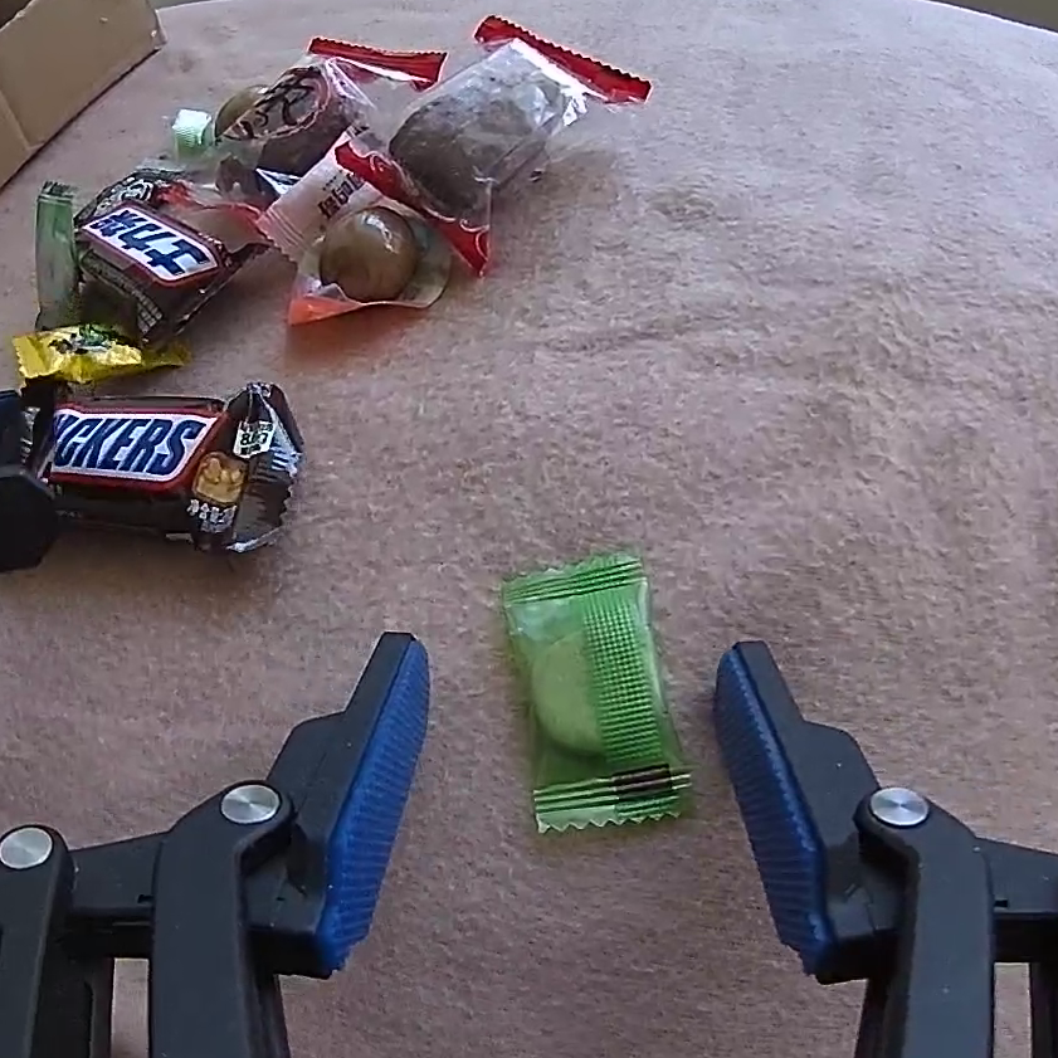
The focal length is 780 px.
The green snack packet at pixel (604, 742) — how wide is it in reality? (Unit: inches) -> 0.8
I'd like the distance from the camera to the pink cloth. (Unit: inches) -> 6.1
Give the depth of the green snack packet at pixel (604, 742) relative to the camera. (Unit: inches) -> 4.6
